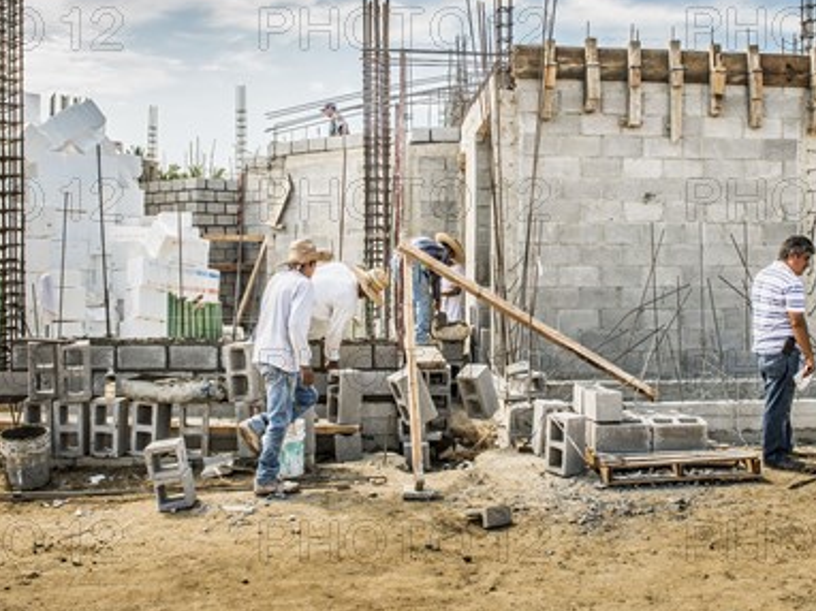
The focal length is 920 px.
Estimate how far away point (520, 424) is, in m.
7.922
